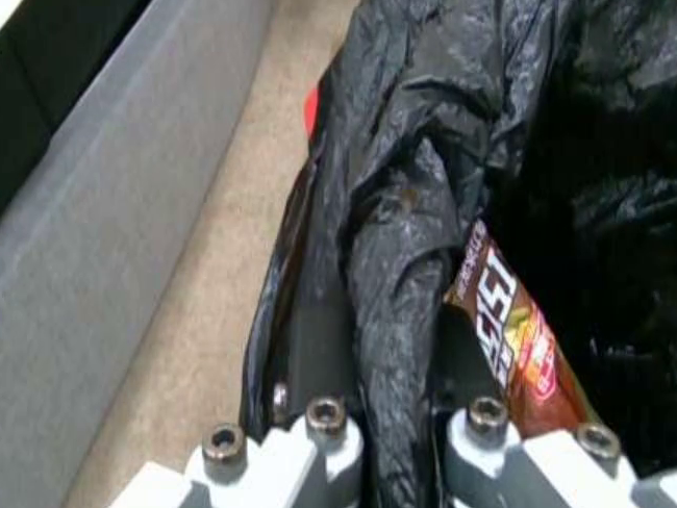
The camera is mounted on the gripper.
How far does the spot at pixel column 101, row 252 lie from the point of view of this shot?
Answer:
Close to 49 centimetres.
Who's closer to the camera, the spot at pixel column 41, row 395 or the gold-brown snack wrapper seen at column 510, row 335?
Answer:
I'd say the gold-brown snack wrapper seen at column 510, row 335.
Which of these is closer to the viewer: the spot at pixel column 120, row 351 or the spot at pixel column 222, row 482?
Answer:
Should be the spot at pixel column 222, row 482.
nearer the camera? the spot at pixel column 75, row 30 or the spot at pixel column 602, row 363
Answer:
The closer one is the spot at pixel column 602, row 363.
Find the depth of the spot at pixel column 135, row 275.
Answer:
Maybe 55 centimetres.
